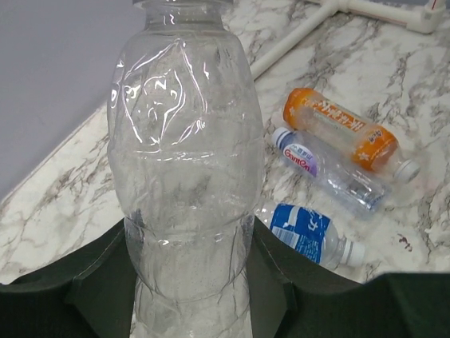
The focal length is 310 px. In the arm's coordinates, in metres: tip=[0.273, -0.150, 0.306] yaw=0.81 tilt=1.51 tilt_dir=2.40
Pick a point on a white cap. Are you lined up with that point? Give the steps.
White cap: pixel (353, 253)
Where the gripper would land if lowered straight down: (192, 220)
Offset right in the image ≈ 0.126 m
Offset up in the image ≈ 0.078 m (measured in the arm's xy plane; from this camera angle, the point appears below the landing spot)
Image right, in the arm's axes = (cos(yaw), sin(yaw)) = (cos(0.81), sin(0.81)) = (0.689, 0.724)
Image up, in the arm's axes = (-sin(yaw), cos(yaw)) = (-0.724, 0.689)
Move = offset right × image right + offset up × image up = 0.126 × (0.689, 0.724) + 0.078 × (-0.724, 0.689) = (0.030, 0.145) m
Target = tip + move = (0.273, -0.150) + (0.030, 0.145) = (0.303, -0.005) m
Distance to move = √(0.030² + 0.145²) = 0.148 m
Lined up (within 0.02 m)? 0.148 ≥ 0.02, so no
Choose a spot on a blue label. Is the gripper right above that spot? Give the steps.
Blue label: pixel (298, 227)
Where the gripper would land if lowered straight down: (192, 220)
Offset right in the image ≈ 0.067 m
Offset up in the image ≈ 0.108 m (measured in the arm's xy plane; from this camera angle, the point appears below the landing spot)
Image right, in the arm's axes = (cos(yaw), sin(yaw)) = (cos(0.81), sin(0.81)) = (0.689, 0.724)
Image up, in the arm's axes = (-sin(yaw), cos(yaw)) = (-0.724, 0.689)
Move = offset right × image right + offset up × image up = 0.067 × (0.689, 0.724) + 0.108 × (-0.724, 0.689) = (-0.032, 0.123) m
Target = tip + move = (0.273, -0.150) + (-0.032, 0.123) = (0.241, -0.027) m
Distance to move = √((-0.032)² + 0.123²) = 0.127 m
Lined up (within 0.02 m)? 0.127 ≥ 0.02, so no
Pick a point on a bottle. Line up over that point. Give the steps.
Bottle: pixel (362, 141)
Where the gripper would land if lowered straight down: (192, 220)
Offset right in the image ≈ 0.172 m
Offset up in the image ≈ 0.224 m
Image right, in the arm's axes = (cos(yaw), sin(yaw)) = (cos(0.81), sin(0.81)) = (0.689, 0.724)
Image up, in the arm's axes = (-sin(yaw), cos(yaw)) = (-0.724, 0.689)
Move = offset right × image right + offset up × image up = 0.172 × (0.689, 0.724) + 0.224 × (-0.724, 0.689) = (-0.044, 0.279) m
Target = tip + move = (0.273, -0.150) + (-0.044, 0.279) = (0.229, 0.129) m
Distance to move = √((-0.044)² + 0.279²) = 0.282 m
Lined up to begin with (within 0.02 m)? 0.282 ≥ 0.02, so no
